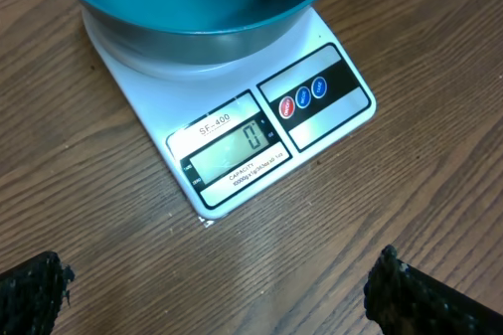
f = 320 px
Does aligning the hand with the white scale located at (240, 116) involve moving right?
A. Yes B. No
A
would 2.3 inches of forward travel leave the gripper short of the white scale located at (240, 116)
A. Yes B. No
A
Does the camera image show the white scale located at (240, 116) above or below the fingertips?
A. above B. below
A
